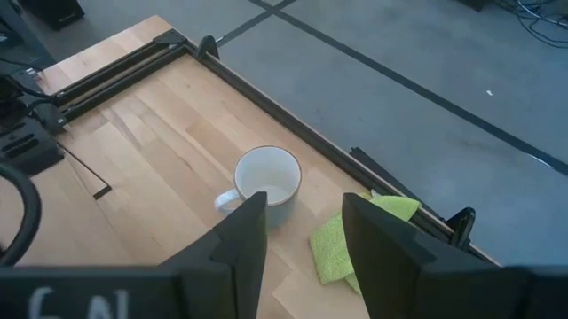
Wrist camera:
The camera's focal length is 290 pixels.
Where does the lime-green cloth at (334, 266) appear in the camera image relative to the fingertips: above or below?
below
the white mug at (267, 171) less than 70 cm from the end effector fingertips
yep
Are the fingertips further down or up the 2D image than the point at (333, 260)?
up
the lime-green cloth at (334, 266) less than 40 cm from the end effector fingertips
yep
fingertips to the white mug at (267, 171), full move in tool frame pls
3.4 cm left, then 10.2 cm down, then 27.5 cm forward
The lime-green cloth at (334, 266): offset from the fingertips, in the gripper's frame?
5.9 cm right, then 22.9 cm down, then 23.2 cm forward
